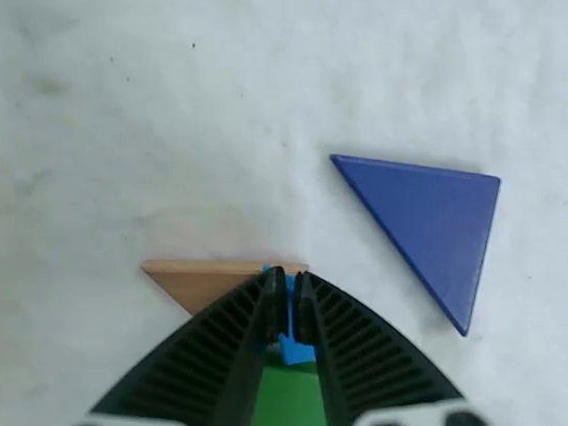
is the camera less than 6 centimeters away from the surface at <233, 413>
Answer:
Nope
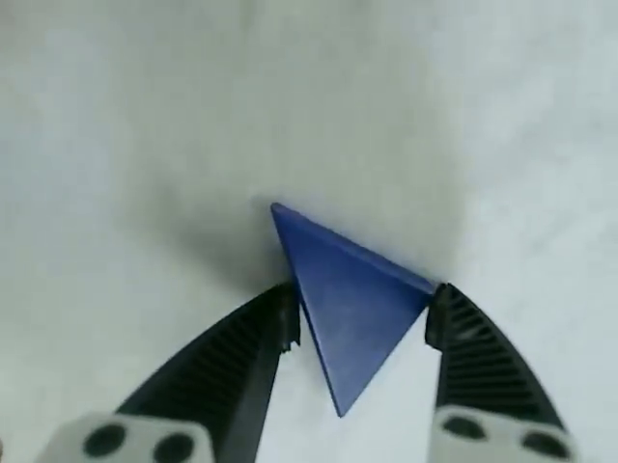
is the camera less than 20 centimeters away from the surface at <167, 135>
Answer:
Yep
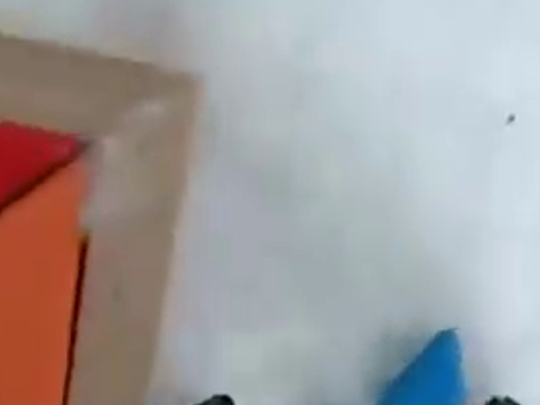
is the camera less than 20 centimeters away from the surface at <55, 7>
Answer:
Yep
